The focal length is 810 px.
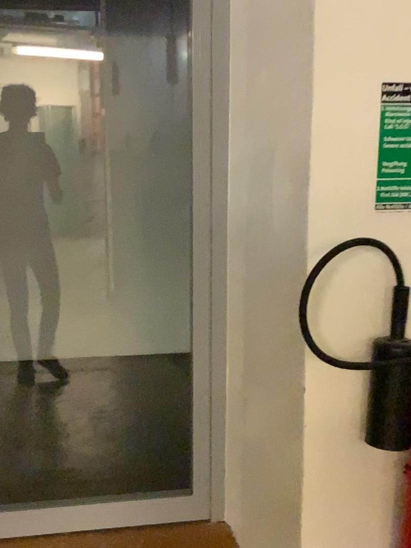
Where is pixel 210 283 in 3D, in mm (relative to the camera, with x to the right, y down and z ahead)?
(17, 30, 2605)

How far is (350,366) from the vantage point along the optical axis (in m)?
1.89

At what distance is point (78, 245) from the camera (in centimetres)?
470

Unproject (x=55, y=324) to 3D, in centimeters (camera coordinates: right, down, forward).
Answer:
(-88, 30, 475)

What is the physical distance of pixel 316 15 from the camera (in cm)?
176

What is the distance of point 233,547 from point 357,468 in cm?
75

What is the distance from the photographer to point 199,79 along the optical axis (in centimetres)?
256

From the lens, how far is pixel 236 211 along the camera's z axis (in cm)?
236

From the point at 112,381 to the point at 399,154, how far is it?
9.61 feet

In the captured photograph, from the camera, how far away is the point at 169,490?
2.77m

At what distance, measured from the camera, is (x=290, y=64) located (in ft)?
6.45

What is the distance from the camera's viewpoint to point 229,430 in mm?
2583

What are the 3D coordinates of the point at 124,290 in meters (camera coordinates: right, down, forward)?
(-0.49, 0.10, 4.82)

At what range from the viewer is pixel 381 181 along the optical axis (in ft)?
6.07

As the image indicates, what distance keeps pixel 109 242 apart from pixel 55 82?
3.07 ft
